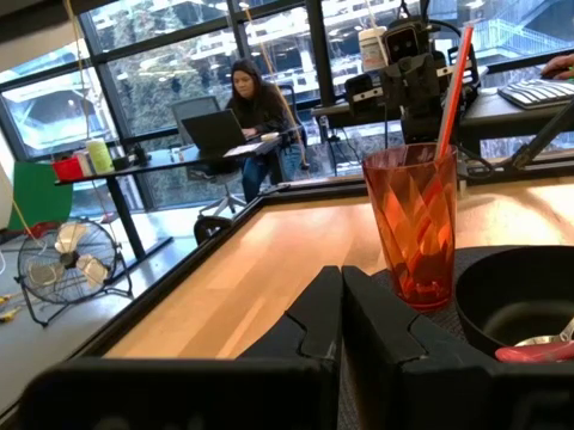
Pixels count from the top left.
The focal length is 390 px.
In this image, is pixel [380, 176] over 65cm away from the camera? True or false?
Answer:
False
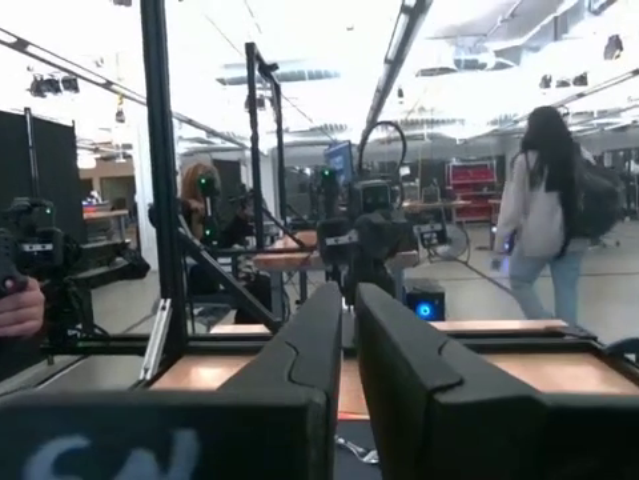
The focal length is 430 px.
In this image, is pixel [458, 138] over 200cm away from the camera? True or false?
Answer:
True
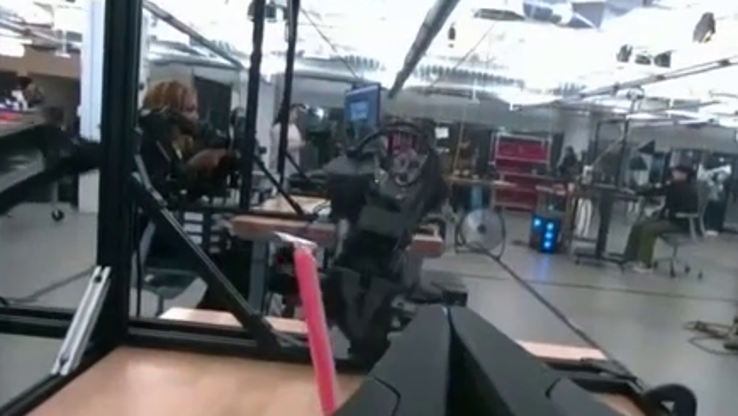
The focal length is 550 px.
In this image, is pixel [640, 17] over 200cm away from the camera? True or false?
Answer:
True
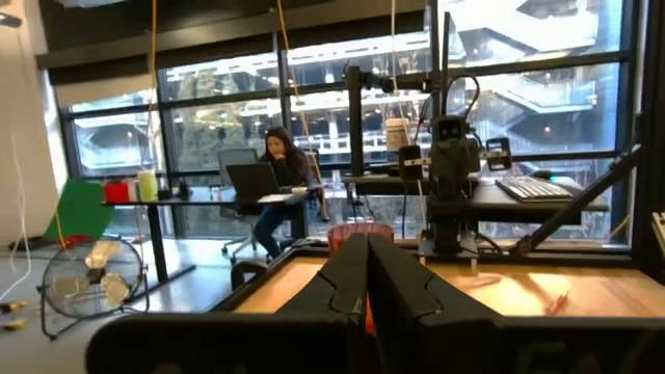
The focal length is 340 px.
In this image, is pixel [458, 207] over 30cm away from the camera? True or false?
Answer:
True
